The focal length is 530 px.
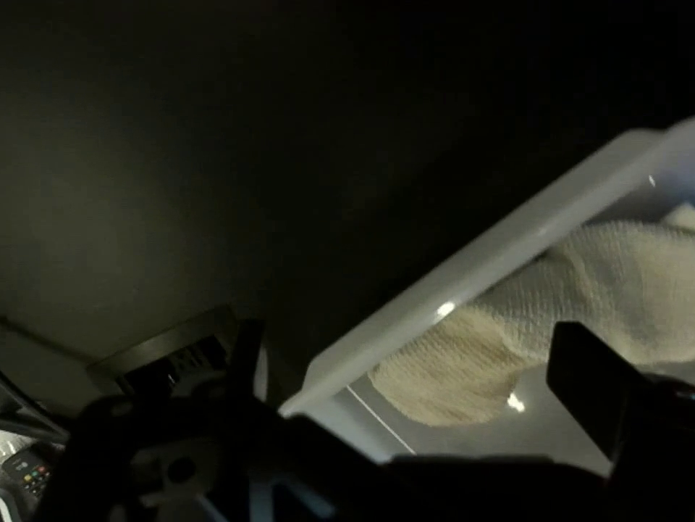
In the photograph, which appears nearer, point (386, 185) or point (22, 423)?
point (386, 185)

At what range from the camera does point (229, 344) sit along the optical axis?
0.48m

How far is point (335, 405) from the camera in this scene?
503 millimetres

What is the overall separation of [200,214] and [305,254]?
92mm

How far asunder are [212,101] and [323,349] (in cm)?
23.1

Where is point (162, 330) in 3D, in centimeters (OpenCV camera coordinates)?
(-16.9, 6.3, 47.4)

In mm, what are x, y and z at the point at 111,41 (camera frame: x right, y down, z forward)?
(-169, -157, 370)

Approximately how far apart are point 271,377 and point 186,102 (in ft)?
0.84

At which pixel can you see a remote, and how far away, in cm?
[33,465], 53.8 cm

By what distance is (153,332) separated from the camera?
476 millimetres

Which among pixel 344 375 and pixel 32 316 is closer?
pixel 344 375

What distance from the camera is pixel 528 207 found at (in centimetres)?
40.8

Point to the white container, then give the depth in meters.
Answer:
(494,254), 0.379 meters

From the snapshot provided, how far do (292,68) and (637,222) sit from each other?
10.79 inches

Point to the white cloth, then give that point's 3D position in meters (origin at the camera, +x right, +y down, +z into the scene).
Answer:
[625, 290], at (0.199, 0.021, 0.398)

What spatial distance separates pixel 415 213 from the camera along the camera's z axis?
424 mm

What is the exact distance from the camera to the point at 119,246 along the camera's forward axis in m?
0.44

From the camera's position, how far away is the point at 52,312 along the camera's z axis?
469mm

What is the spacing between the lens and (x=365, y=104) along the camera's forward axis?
0.39 m
